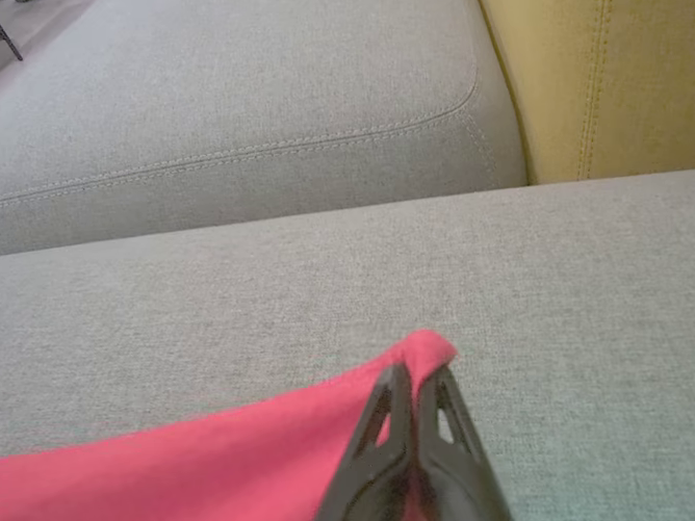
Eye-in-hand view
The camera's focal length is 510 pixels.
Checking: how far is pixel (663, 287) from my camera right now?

about 183 millimeters

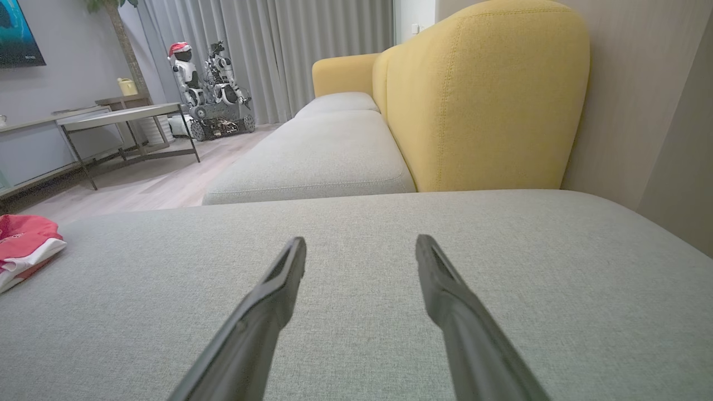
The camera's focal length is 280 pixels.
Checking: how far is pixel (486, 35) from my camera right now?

about 483 millimeters

